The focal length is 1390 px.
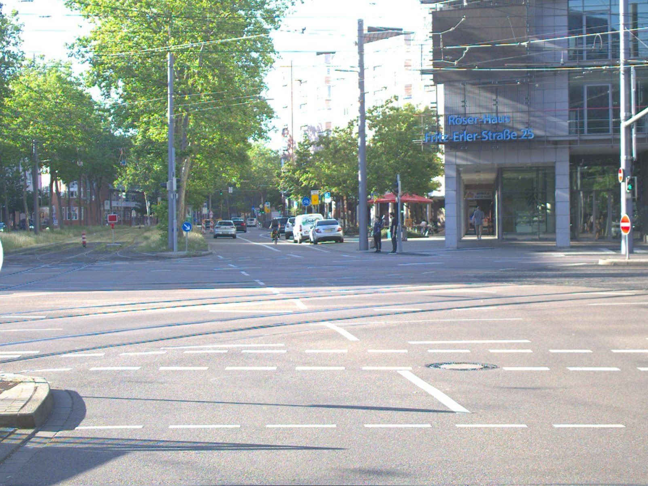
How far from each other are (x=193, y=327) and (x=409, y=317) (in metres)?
3.51

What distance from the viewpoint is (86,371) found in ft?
46.3

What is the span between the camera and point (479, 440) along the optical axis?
384 inches

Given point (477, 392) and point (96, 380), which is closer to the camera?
point (477, 392)

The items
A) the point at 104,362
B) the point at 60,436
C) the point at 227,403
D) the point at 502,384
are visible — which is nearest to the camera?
the point at 60,436

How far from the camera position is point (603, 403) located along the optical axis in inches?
460

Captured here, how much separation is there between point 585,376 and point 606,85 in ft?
166

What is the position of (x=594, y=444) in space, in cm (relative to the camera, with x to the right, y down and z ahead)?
(185, 137, 951)

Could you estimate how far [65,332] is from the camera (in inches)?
757

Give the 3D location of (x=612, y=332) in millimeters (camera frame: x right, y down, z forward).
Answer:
(3797, 1173, 18363)

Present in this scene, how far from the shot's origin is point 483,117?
62837mm

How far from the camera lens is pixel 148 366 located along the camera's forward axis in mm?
14511

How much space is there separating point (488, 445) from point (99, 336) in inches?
407

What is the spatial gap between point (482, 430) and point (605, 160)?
59.2 metres

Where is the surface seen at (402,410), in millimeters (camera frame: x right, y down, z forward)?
(637, 1349, 11286)

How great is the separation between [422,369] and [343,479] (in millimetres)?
6137

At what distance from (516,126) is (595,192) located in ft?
34.3

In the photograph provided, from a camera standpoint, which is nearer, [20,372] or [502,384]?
[502,384]

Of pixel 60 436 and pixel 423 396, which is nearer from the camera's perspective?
pixel 60 436

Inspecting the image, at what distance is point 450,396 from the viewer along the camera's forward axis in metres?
12.1

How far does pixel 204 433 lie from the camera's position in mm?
9943

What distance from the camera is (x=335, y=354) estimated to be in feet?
51.9

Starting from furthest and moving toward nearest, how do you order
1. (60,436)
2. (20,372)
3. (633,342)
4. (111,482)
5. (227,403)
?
(633,342) > (20,372) > (227,403) > (60,436) > (111,482)
